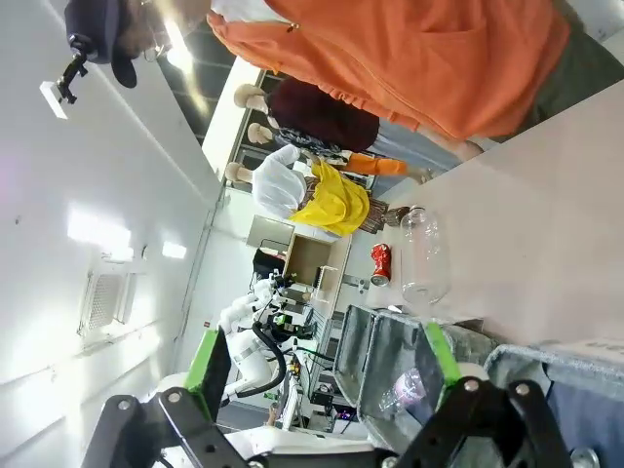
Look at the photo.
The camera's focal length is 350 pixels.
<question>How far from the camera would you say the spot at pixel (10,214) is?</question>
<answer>about 1370 mm</answer>
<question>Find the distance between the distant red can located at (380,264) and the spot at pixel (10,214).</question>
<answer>about 1854 mm</answer>
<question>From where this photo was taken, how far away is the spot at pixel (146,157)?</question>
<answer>about 2935 mm</answer>
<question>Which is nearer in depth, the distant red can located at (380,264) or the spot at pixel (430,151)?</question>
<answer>the distant red can located at (380,264)</answer>
